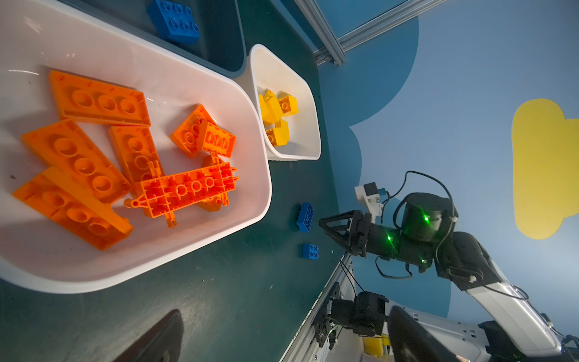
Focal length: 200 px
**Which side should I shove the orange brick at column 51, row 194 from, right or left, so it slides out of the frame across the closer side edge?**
Right.

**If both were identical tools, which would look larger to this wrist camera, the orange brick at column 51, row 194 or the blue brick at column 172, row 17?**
The orange brick.

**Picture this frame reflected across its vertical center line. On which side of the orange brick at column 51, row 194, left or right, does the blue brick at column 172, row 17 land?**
Left.

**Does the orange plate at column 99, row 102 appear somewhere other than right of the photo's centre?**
Yes.

